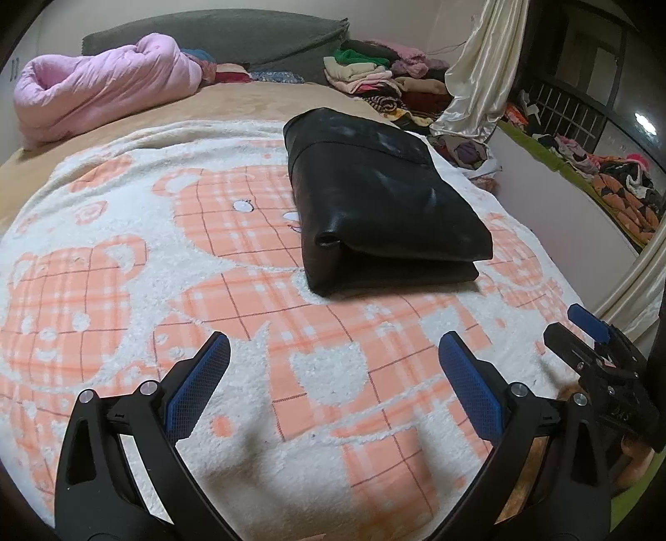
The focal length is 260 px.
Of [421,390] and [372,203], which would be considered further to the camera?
[372,203]

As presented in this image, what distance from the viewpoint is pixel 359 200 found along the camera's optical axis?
0.214m

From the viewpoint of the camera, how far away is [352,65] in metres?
1.309

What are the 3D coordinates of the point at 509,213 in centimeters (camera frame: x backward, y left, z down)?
(-152.1, -128.3, -38.8)

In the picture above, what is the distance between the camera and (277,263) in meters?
0.254

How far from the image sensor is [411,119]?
59.15 inches

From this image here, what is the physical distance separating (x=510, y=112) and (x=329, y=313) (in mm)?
2165

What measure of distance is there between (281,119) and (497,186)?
1.678 meters

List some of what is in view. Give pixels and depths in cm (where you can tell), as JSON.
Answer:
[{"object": "grey cushion", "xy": [232, 42]}, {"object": "rolled pink quilt", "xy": [103, 88]}, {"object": "orange-and-white bear-print blanket", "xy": [166, 258], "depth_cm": 21.9}, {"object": "black leather garment", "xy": [378, 200], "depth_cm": 22.2}]

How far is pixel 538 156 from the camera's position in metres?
1.211

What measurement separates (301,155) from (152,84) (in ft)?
2.956

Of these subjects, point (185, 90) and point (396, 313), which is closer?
point (396, 313)

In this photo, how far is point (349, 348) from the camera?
0.197 meters

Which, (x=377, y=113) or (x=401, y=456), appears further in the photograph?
(x=377, y=113)

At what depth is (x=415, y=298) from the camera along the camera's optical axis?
25.4 cm

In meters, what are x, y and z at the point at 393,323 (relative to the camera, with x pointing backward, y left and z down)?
(-0.225, -0.054, 0.051)

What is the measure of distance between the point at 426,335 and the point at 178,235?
0.279 m

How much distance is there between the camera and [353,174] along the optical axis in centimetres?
23.8
